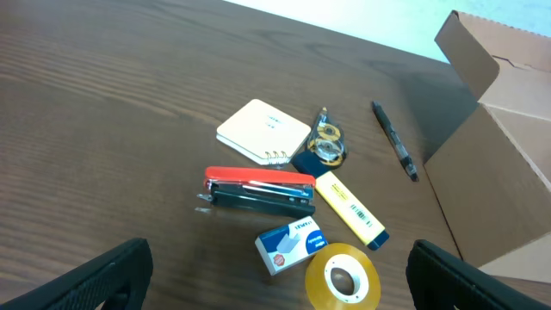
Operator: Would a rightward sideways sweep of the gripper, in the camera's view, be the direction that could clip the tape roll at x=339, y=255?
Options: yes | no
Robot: yes
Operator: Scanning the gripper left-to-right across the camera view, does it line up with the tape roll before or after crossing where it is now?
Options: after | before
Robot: after
